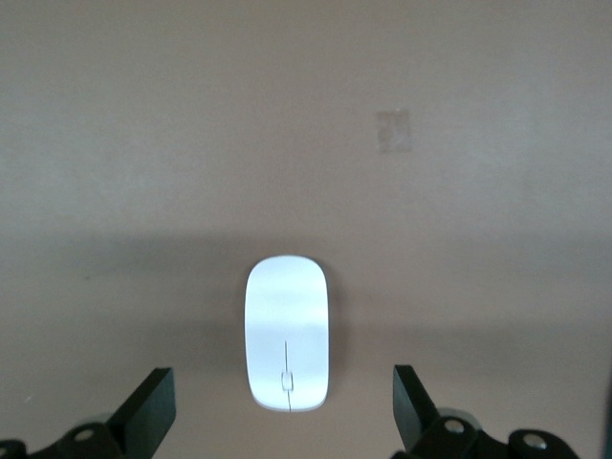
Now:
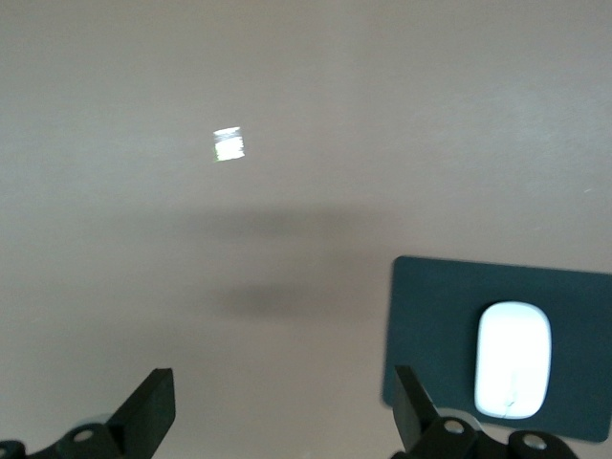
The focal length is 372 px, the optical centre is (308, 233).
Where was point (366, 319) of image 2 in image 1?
[575, 386]
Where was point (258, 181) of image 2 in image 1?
[435, 191]
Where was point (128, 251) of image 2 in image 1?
[212, 292]
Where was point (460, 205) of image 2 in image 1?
out of view
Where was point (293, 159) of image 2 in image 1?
[489, 162]
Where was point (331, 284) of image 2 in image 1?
[528, 337]
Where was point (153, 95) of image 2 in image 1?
[280, 60]
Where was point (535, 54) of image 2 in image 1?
out of view
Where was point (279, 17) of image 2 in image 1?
out of view
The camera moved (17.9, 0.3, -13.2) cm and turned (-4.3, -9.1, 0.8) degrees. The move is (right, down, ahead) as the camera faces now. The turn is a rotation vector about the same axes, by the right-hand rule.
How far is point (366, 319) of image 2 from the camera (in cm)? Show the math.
Match in image 1: (575, 386)
Lens distortion: small
With the camera's turn undone = (575, 386) rotated by (4.3, 9.1, -0.8) degrees = (669, 369)
Parallax in x = 669 - 366 = 303 px
Pixels from centre = 669 - 308 = 361 px
Depth = (focal length * move right - pixels from centre * move ahead) / parallax = (372 * 17.9 - 361 * (-13.2)) / 303 = (6658.8 - (-4765.2)) / 303 = 11424 / 303 = 37.7 cm
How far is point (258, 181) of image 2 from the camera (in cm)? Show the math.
Match in image 1: (435, 191)
Lens distortion: small
With the camera's turn undone = (435, 191) rotated by (4.3, 9.1, -0.8) degrees = (507, 156)
Parallax in x = 507 - 258 = 249 px
Pixels from centre = 507 - 308 = 199 px
Depth = (focal length * move right - pixels from centre * move ahead) / parallax = (372 * 17.9 - 199 * (-13.2)) / 249 = (6658.8 - (-2626.8)) / 249 = 9285.6 / 249 = 37.3 cm
